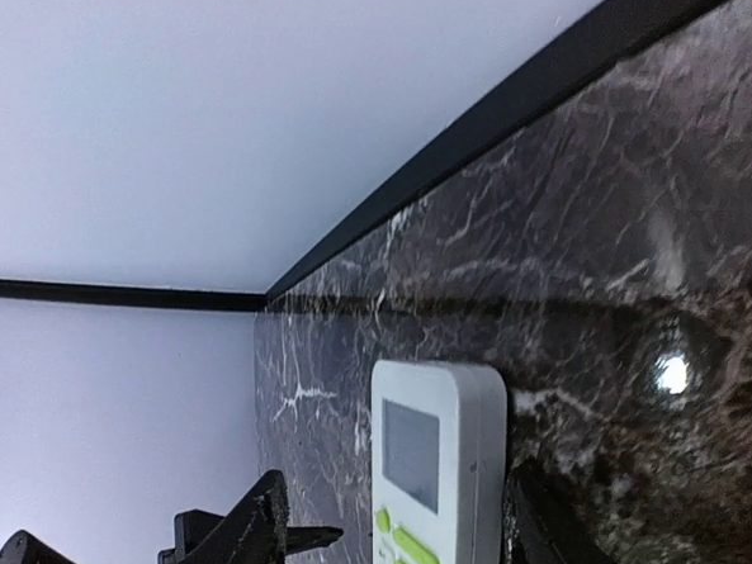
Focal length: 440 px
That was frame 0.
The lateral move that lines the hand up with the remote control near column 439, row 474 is 0.011 metres to the right.
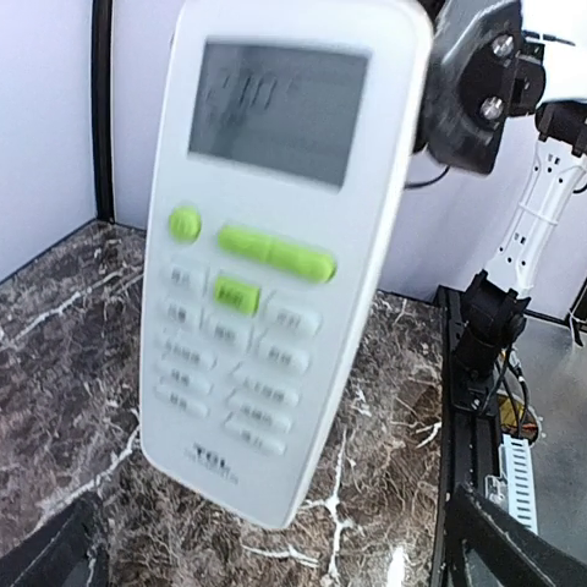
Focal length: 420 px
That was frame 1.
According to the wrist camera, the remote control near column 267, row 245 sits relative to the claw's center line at 0.062 metres up.
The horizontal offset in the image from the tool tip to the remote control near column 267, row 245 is 0.003 metres to the left.
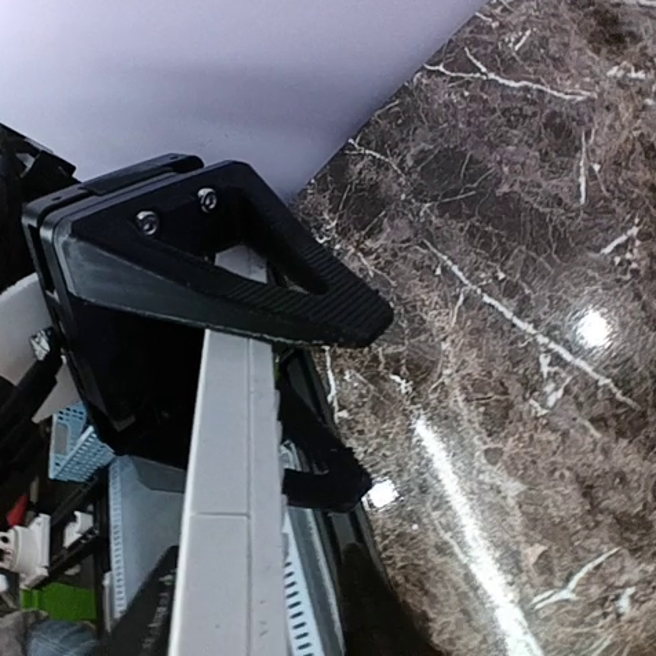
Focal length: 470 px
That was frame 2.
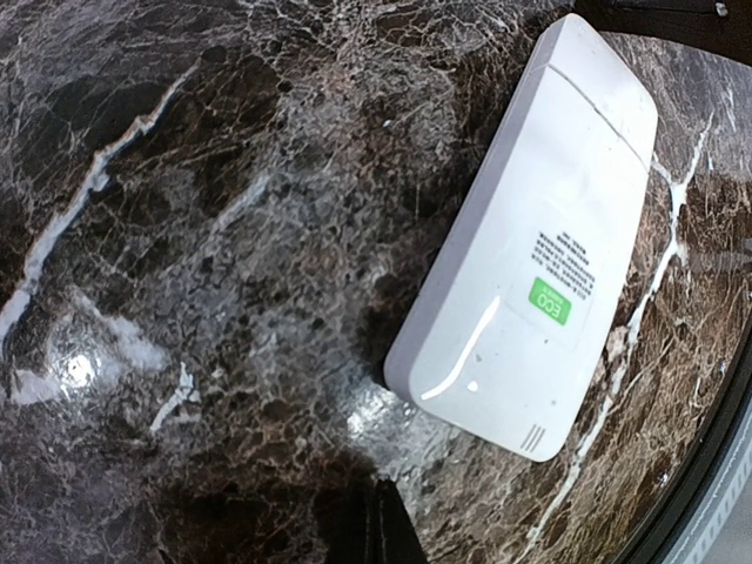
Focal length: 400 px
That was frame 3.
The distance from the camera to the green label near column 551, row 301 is 0.093 metres.
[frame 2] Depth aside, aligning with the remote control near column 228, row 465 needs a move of 0.006 metres to the left and 0.033 metres up.
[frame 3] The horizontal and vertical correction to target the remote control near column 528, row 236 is 0.037 metres to the right and 0.060 metres up.
